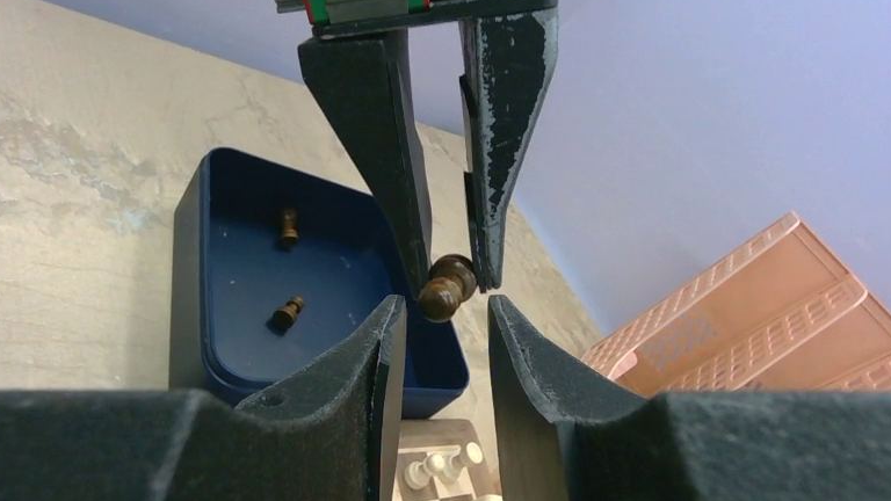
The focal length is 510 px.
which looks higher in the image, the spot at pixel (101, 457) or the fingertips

The fingertips

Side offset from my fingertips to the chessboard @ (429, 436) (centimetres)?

Left 1.3 cm

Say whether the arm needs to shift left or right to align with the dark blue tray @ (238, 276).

Left

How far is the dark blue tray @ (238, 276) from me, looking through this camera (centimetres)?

35.7 cm

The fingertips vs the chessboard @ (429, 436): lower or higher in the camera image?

Higher

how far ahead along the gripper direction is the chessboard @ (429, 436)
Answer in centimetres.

3.6 cm

